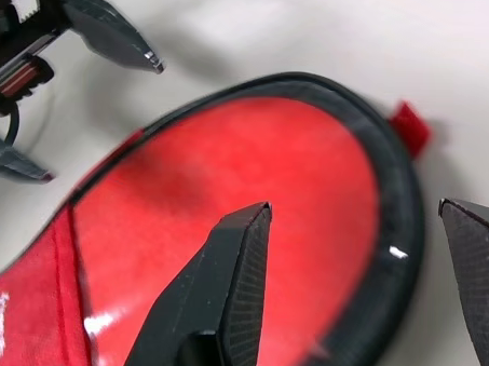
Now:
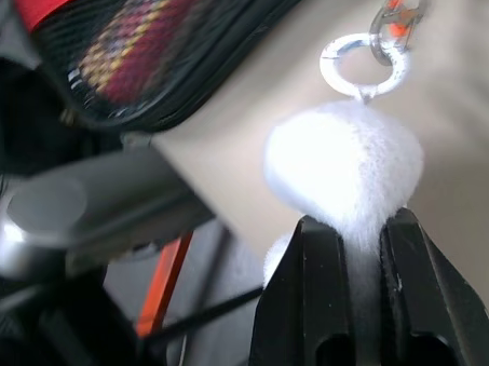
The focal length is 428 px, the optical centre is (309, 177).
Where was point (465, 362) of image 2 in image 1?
on the gripper
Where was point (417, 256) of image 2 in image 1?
on the gripper
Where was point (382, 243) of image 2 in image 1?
on the gripper
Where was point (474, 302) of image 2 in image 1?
on the gripper
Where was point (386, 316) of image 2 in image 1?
on the gripper
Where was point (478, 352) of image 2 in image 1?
on the gripper
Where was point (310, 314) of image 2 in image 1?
on the gripper
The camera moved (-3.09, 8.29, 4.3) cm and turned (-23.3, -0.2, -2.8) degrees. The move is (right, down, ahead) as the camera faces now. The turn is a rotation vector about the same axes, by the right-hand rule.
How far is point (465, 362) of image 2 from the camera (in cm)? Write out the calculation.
Match in image 1: it moves with the camera, so can't triangulate
Estimated depth ≈ 5.8 cm
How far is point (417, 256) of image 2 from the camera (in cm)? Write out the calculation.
Match in image 1: it moves with the camera, so can't triangulate
Estimated depth ≈ 7.1 cm
